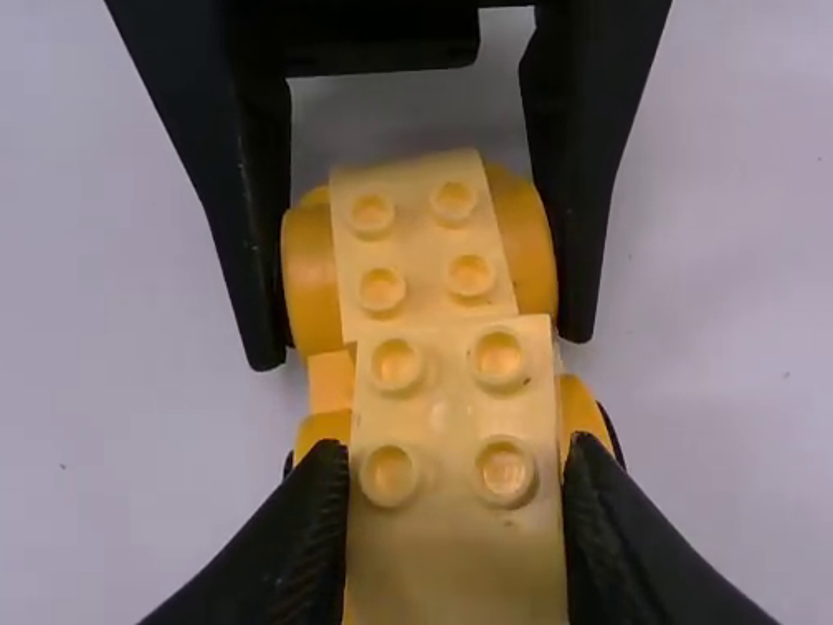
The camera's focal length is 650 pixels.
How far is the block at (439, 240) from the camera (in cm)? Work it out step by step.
Real size ≈ 3.1 cm
Endpoints: (334, 258), (497, 231)
Size in the image = √((497 − 334)² + (258 − 231)²) = 165 px
Depth = focal length × real size ÷ size in the image = 650 × 3.1 ÷ 165 = 12.2 cm
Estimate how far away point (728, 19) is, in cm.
20.9
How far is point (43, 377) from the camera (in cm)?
15.1
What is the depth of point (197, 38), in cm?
10.8
